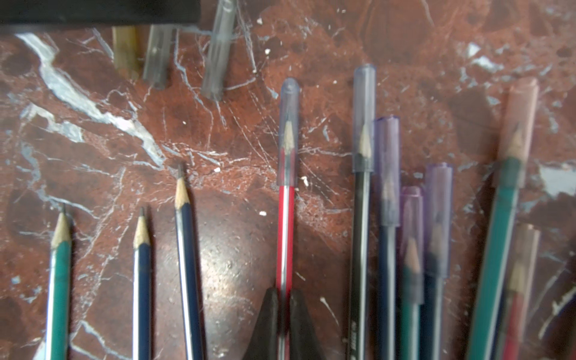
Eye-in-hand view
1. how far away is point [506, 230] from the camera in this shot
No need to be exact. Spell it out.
Eighty-eight millimetres
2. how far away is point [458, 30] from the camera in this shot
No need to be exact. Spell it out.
One hundred millimetres
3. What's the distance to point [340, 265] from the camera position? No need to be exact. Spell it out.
Ninety-seven millimetres
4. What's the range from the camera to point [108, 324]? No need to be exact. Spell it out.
One hundred one millimetres
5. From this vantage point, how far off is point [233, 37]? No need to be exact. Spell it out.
One hundred four millimetres
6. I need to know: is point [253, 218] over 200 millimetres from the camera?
No
